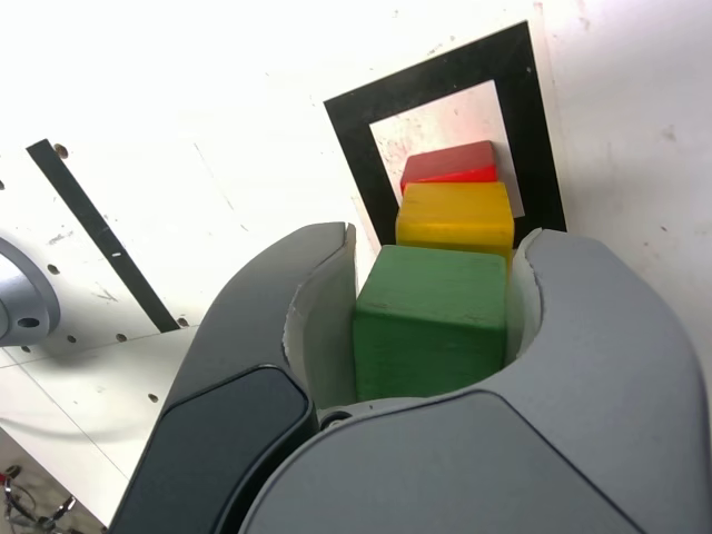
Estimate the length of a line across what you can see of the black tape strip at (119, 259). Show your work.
Actual size ≈ 14.8 cm
Edge pixels: (35, 143), (171, 329)
Apparent size = sqrt((171 - 35)^2 + (329 - 143)^2) = 230 px
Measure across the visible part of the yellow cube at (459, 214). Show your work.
Actual size ≈ 4.1 cm
Edge pixels: (402, 206), (513, 223)
Apparent size = sqrt((513 - 402)^2 + (223 - 206)^2) = 112 px
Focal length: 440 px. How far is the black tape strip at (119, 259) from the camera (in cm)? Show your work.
Distance = focal length * actual size / apparent size = 440 * 14.8 / 230 = 28.3 cm
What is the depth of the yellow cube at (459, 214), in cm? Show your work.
Distance = focal length * actual size / apparent size = 440 * 4.1 / 112 = 16.1 cm
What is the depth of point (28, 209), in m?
0.292
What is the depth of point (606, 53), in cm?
18.2
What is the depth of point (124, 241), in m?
0.290
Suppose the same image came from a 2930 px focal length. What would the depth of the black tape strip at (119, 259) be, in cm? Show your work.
Distance = focal length * actual size / apparent size = 2930 * 14.8 / 230 = 188.5 cm
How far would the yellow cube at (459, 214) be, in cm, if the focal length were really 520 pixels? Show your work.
Distance = focal length * actual size / apparent size = 520 * 4.1 / 112 = 19.0 cm
